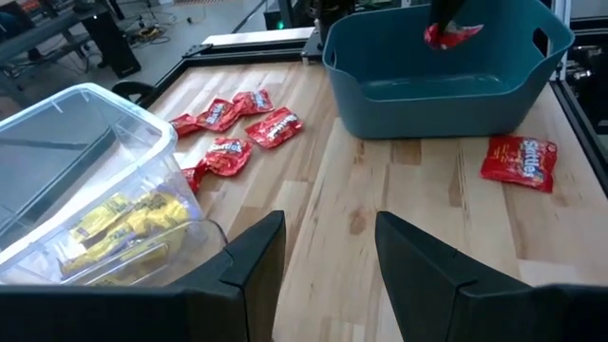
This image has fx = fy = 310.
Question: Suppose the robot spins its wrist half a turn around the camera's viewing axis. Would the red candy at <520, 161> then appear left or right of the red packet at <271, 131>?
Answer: Left.

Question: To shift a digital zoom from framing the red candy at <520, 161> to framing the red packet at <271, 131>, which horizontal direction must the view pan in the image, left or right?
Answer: Left.

